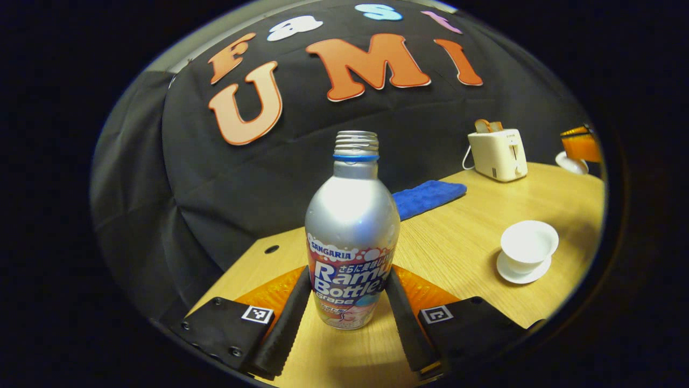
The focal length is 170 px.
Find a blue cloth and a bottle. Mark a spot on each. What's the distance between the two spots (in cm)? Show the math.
Blue cloth: pixel (434, 193), depth ≈ 42.9 cm
Bottle: pixel (352, 216), depth ≈ 8.1 cm
Difference across the image ≈ 24.2 cm
Depth difference = 42.9 - 8.1 = 34.8 cm
Straight-line distance = √(difference across the image² + depth difference²) = √(24.2² + 34.8²) = 42.4 cm
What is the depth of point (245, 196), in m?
0.514
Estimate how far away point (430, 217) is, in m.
0.355
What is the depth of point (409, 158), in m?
0.520
